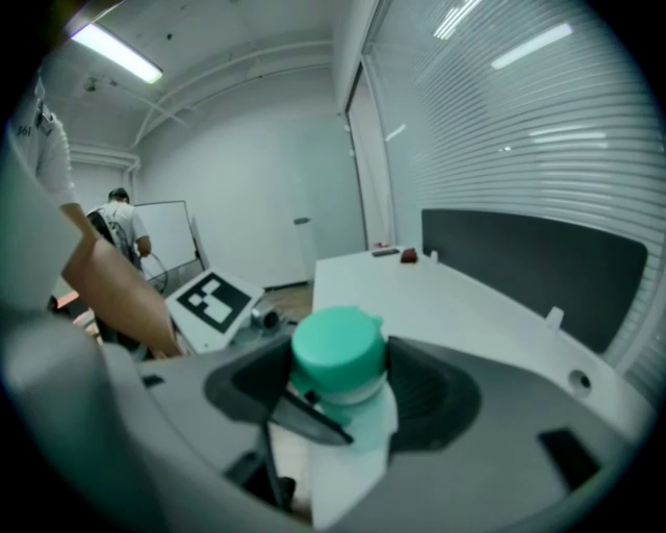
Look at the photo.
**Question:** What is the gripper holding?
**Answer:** It is holding a bottle with a teal lid.

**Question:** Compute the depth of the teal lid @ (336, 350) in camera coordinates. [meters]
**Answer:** 0.07 metres, roughly.

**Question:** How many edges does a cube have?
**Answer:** Twelve edges

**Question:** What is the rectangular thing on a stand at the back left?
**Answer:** A whiteboard

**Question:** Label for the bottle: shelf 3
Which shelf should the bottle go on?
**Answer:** The bottle should go on shelf 3.

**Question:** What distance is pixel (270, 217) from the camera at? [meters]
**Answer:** About 2.12 metres from the camera.

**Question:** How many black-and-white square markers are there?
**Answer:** There is one black-and-white square marker.

